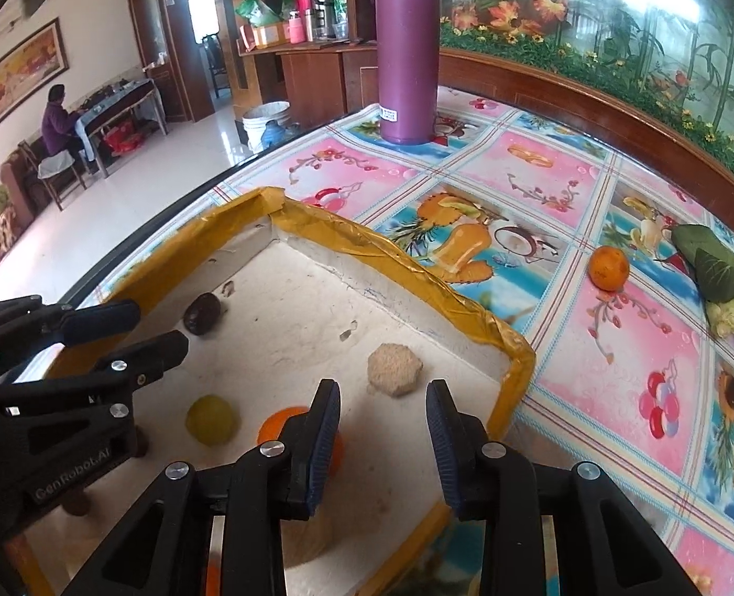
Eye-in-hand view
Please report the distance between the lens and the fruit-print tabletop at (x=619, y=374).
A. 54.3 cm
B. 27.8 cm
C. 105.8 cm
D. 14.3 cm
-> D
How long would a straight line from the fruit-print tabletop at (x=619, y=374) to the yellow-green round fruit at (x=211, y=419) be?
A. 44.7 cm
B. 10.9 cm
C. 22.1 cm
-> C
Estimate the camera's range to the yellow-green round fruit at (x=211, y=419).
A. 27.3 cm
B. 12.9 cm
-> B
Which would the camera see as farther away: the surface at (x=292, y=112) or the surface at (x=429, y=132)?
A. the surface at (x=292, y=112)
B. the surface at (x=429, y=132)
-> A
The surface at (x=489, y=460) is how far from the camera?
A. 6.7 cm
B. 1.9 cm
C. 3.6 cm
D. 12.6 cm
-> A
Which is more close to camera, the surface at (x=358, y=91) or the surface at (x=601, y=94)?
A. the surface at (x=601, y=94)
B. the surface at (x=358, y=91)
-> A
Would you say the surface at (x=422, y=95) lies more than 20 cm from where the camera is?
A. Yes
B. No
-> A
